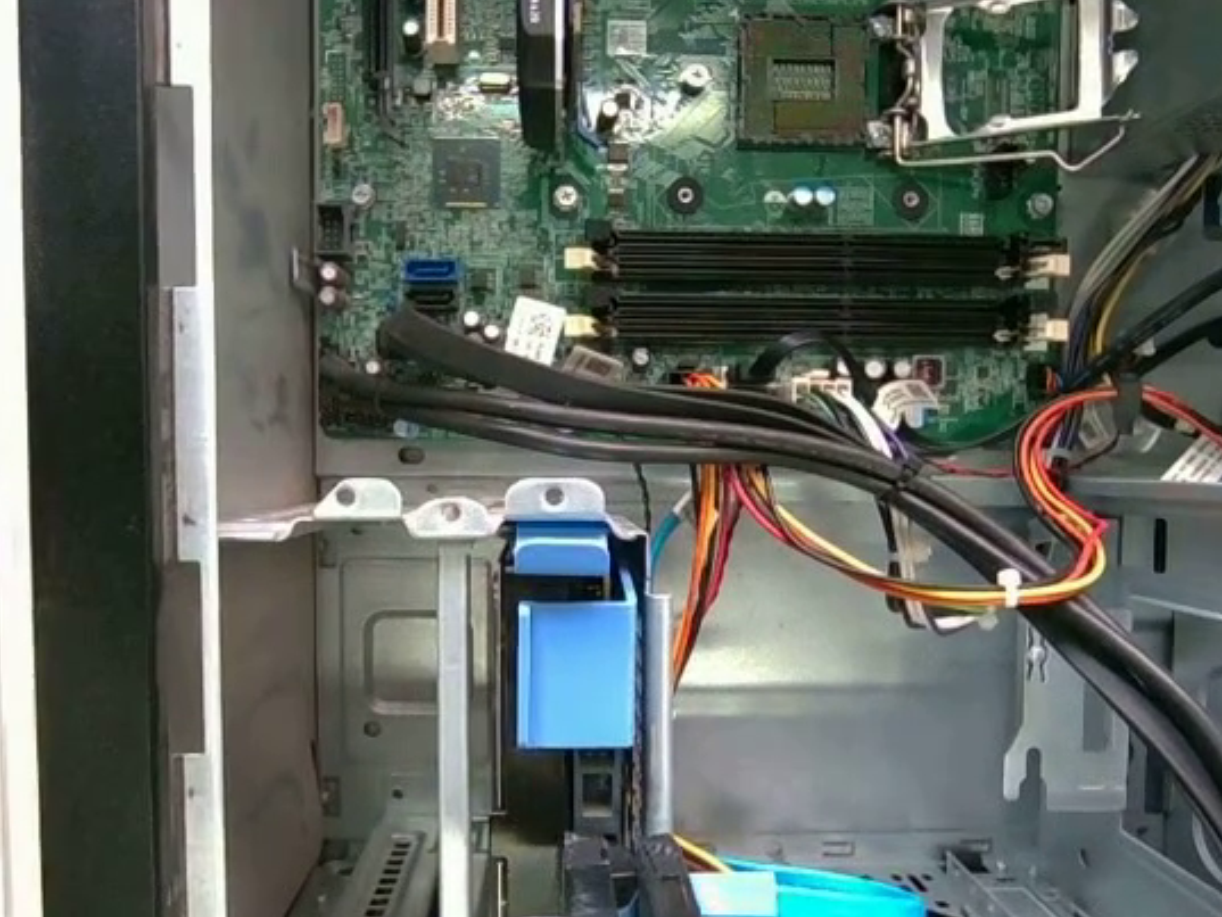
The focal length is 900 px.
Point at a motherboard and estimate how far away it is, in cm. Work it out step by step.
Location: (615, 164)
Edge pixels: (319, 182), (1056, 199)
Size in pixels = √((1056 - 319)² + (199 - 182)²) = 737 px
True size ≈ 24.2 cm
Distance from the camera = focal length · true size / size in pixels = 900 · 24.2 / 737 = 29.6 cm
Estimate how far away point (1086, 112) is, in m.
0.27
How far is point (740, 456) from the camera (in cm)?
23.4
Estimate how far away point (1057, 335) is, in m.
0.28
